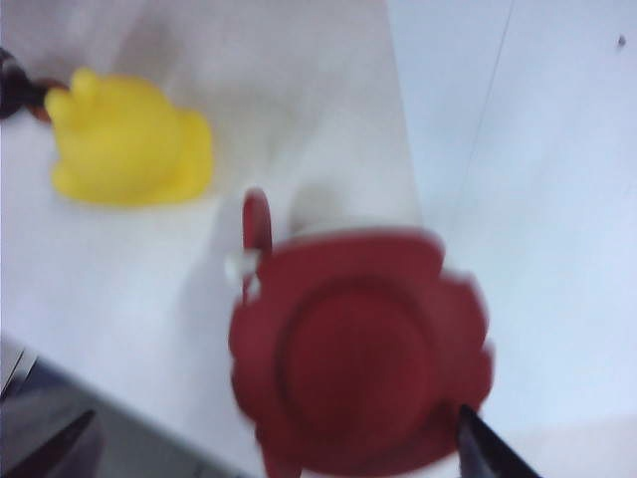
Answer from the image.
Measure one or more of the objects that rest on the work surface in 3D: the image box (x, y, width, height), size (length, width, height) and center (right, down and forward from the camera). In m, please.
1. yellow rubber duck: [45, 68, 168, 138]; [0.044, 0.033, 0.059]; [-0.056, -0.025, 0.147] m

